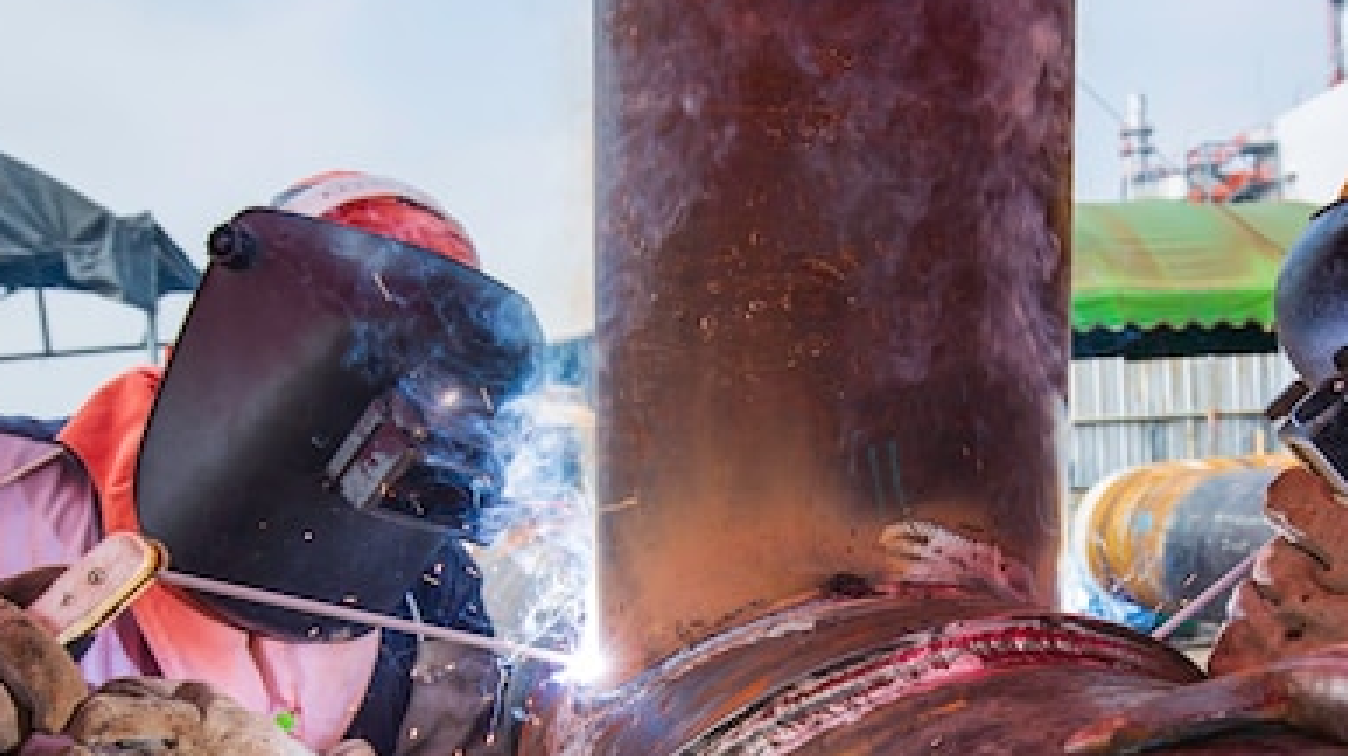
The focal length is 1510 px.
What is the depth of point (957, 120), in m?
0.698
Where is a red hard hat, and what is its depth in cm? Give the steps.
Position in the image: (379, 211)
Edge pixels: (292, 187), (474, 243)
Size in the image = √((474 − 292)² + (243 − 187)²) = 190 px
Physical size ≈ 13.1 cm
Depth = focal length × physical size ÷ size in the image = 1510 × 13.1 ÷ 190 = 104.1 cm
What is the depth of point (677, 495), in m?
0.700
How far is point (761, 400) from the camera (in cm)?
68.8
